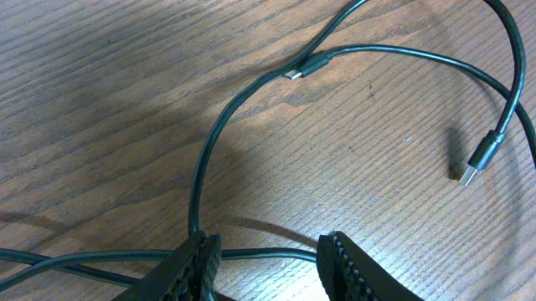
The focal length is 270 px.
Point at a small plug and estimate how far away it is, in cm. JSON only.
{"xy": [484, 153], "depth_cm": 15.6}
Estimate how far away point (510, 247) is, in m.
0.17
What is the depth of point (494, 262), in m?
0.16
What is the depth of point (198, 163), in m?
0.15
